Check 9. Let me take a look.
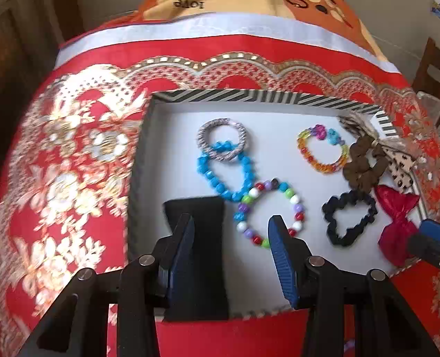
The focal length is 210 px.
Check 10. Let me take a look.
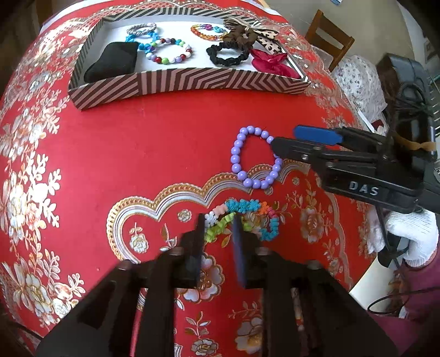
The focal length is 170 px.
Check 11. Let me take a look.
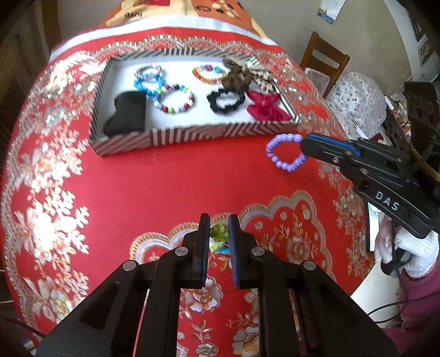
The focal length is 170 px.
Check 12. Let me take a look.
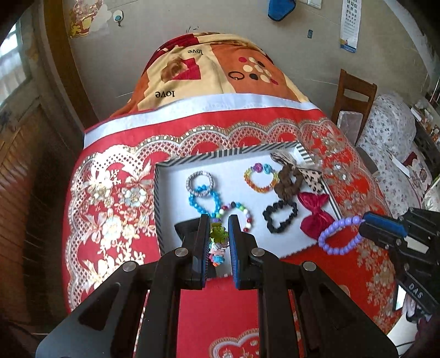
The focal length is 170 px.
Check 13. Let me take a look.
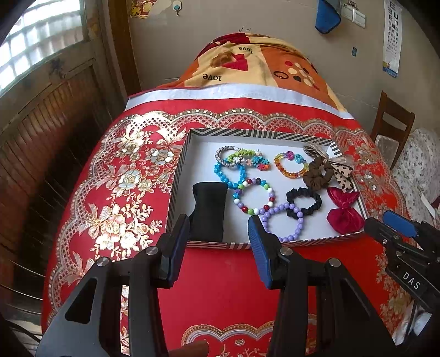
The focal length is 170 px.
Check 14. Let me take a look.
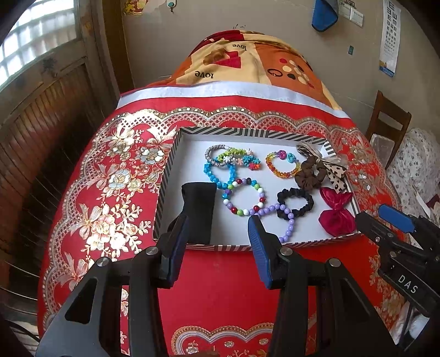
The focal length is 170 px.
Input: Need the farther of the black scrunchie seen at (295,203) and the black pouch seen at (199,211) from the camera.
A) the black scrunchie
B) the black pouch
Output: A
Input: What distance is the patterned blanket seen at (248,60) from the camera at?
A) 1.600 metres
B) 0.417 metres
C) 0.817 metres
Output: B
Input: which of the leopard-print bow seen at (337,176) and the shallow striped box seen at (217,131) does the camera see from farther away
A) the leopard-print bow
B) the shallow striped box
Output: B
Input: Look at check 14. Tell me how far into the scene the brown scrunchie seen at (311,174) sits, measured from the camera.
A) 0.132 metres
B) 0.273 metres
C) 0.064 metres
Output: B
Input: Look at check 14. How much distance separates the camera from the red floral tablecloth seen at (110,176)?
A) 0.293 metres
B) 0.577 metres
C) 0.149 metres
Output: A
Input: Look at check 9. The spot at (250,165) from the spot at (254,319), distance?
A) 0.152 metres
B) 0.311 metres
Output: A
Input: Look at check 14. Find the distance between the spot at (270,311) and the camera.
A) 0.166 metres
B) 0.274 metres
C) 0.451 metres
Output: A
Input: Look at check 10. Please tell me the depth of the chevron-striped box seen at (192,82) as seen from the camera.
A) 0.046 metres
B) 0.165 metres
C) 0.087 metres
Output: B
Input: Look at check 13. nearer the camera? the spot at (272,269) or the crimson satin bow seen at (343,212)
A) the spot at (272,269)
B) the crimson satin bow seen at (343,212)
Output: A
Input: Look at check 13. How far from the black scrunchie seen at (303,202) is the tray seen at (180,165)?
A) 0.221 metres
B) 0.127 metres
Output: A
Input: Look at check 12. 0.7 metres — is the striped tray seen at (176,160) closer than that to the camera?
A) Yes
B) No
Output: A
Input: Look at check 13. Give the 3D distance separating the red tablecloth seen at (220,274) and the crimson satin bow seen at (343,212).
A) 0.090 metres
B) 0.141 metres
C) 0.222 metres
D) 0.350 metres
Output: C
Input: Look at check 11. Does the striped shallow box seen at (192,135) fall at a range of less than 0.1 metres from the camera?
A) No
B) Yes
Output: A
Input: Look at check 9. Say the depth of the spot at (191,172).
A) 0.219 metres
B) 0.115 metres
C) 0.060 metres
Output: A
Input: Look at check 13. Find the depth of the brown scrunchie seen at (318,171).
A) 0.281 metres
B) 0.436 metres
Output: A
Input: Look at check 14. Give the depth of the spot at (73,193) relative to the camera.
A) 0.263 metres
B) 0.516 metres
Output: A
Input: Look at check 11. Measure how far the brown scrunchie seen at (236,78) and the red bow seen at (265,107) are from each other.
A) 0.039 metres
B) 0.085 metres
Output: B
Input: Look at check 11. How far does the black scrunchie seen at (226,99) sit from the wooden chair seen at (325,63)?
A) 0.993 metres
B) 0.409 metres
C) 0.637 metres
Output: A
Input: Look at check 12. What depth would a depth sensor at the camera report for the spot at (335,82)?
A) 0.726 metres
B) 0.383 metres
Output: A
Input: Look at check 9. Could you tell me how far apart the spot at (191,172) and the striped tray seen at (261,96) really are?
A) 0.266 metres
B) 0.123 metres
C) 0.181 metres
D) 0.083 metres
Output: B
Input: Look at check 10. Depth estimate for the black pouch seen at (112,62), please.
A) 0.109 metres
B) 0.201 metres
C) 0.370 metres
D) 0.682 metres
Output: A
